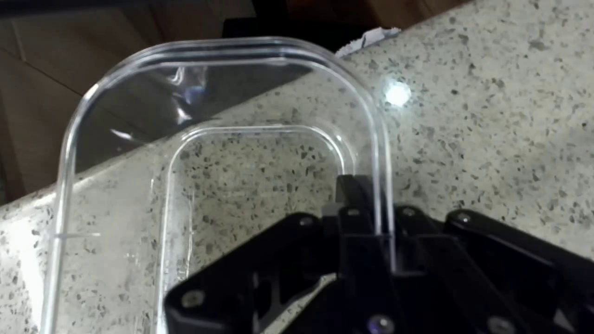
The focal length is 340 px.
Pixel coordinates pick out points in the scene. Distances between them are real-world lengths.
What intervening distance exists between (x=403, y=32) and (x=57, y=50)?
1.364ft

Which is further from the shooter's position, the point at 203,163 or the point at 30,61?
the point at 30,61

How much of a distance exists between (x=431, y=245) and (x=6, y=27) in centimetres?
43.5

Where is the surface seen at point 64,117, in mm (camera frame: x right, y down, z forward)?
(-251, -54, 364)

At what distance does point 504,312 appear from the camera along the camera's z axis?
0.072 meters

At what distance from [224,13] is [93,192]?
1.129 metres

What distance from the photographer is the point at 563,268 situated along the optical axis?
9.7 centimetres

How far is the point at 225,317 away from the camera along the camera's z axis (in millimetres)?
86

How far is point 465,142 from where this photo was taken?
189 millimetres

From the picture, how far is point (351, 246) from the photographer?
0.100 meters

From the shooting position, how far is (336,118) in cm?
19.6

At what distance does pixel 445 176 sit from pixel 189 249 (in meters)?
0.145

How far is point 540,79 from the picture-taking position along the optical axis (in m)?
0.193

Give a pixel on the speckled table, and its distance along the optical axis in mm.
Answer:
(487,138), 188 mm

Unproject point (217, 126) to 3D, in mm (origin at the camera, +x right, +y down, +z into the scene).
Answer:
(-48, -24, 199)

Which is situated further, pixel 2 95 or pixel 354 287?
pixel 2 95

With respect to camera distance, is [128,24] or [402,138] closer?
[402,138]

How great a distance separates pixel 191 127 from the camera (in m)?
0.200
